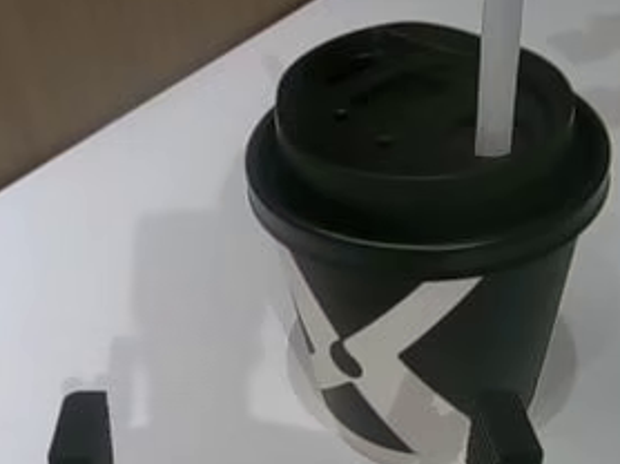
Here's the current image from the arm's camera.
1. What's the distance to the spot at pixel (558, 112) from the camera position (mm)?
~212 mm
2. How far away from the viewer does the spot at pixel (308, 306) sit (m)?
~0.231 m
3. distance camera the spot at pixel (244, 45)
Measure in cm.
~50.9 cm
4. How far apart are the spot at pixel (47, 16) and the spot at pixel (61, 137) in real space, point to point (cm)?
~6.1 cm
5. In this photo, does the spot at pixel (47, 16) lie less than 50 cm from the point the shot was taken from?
Yep
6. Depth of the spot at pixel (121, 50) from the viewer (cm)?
~44.5 cm
